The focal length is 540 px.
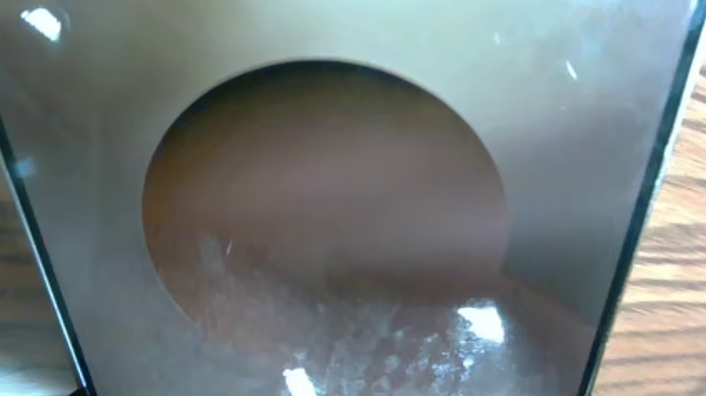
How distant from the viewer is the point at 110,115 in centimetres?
6.5

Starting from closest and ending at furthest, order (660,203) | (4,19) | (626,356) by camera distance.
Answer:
(4,19) < (660,203) < (626,356)

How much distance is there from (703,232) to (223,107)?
0.126 metres

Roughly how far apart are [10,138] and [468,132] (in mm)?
56

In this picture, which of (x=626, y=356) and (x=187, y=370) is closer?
(x=187, y=370)

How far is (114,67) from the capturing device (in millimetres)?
63

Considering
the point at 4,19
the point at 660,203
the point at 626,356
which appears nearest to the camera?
the point at 4,19

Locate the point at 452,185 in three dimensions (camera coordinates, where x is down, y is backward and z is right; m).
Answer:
(-0.002, -0.069, 0.013)

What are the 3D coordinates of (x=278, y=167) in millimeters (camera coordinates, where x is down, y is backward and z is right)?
(-4, -68, -9)

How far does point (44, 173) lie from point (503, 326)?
6.5 cm

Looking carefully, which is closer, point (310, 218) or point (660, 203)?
point (310, 218)

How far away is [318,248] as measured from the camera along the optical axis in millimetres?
72

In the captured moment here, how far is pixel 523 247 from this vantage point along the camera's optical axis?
72mm

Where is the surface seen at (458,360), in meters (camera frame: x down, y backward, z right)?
(0.024, -0.078, 0.015)

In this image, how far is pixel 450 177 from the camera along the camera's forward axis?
2.71 inches

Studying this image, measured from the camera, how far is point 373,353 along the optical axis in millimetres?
78

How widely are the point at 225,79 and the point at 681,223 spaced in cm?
11.7

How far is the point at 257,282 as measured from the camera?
0.240 ft

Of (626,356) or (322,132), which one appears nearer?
(322,132)

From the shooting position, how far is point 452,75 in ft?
0.211

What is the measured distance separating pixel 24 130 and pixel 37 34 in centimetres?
1.2

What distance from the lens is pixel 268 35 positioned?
62mm

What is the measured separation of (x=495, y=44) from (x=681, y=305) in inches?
4.79
